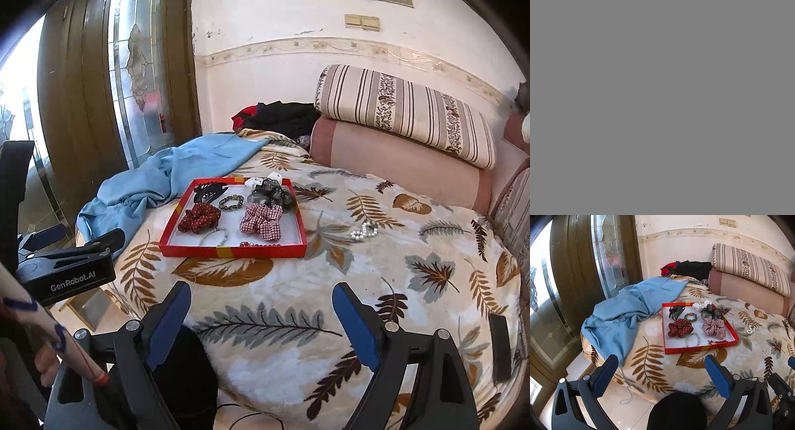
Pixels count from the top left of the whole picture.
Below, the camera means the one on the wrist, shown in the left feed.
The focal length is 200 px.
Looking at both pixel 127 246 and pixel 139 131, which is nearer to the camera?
pixel 127 246

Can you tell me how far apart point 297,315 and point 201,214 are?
26.2 centimetres

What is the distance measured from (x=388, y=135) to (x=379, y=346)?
0.74 m

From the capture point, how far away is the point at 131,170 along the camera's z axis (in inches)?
23.73

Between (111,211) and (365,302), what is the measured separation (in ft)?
1.92

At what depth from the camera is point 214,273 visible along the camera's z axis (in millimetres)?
319

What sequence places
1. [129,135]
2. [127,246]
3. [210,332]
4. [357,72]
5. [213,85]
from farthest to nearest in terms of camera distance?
[213,85] → [129,135] → [357,72] → [127,246] → [210,332]

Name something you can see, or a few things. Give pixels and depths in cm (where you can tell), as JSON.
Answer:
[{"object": "dark phone", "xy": [500, 350]}, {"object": "grey scrunchie", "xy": [269, 195], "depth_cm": 43.9}, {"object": "checked scrunchie", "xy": [263, 220], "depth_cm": 38.1}, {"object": "dark red dotted scrunchie", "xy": [199, 217], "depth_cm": 39.3}, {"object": "red tray", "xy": [232, 252], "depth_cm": 33.4}, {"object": "pearl bracelet", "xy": [364, 231]}]

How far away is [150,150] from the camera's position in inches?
40.78

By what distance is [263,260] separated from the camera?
0.34 m

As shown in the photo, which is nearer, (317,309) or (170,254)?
(317,309)

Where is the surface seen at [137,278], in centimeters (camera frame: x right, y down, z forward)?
(-23.2, 9.4, 32.2)

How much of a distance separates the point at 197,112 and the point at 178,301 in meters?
1.42

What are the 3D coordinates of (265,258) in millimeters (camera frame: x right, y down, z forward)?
(7, 50, 347)

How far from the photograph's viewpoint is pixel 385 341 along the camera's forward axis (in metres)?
0.06

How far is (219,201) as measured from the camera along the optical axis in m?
0.46

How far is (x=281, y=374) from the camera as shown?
20.3 centimetres

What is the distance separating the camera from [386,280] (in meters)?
0.30
